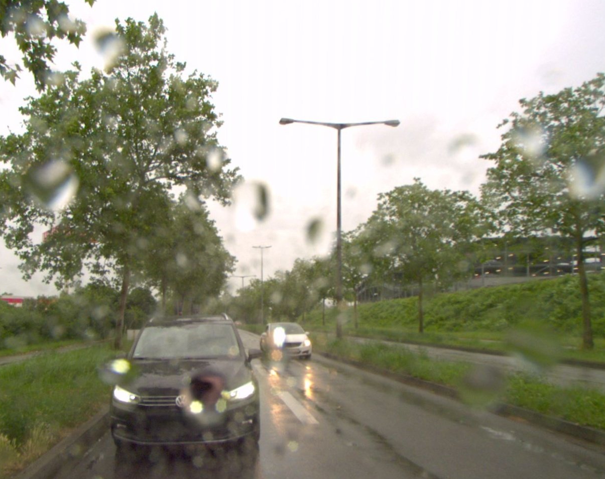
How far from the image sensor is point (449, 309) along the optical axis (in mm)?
60996

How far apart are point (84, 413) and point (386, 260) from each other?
28267 mm

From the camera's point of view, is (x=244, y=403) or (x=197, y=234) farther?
(x=197, y=234)

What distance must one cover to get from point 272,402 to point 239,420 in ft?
13.9

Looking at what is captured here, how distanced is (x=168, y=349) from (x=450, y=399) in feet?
17.6

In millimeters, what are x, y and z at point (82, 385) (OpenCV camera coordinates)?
(-4956, 3219, 9269)

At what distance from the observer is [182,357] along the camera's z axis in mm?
7866

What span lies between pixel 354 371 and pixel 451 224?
23689 millimetres

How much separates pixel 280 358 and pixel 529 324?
30.4 meters

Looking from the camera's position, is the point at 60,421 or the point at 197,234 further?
the point at 197,234

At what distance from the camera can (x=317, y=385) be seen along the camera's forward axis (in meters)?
11.0

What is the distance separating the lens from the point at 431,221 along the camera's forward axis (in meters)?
32.5

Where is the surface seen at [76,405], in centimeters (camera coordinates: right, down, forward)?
(-386, 277, 697)

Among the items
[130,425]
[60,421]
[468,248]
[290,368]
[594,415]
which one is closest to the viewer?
[130,425]

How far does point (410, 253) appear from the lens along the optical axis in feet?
117

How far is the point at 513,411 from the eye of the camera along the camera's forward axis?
726cm

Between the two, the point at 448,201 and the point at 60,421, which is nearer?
the point at 60,421

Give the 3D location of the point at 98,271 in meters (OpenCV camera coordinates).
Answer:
(-8.62, 1.23, 18.16)

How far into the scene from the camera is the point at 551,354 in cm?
1931

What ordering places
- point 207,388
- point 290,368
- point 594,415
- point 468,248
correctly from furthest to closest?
point 468,248, point 290,368, point 594,415, point 207,388

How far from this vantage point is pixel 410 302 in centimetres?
7969

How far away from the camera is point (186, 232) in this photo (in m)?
29.4

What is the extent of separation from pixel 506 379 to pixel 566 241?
628 inches
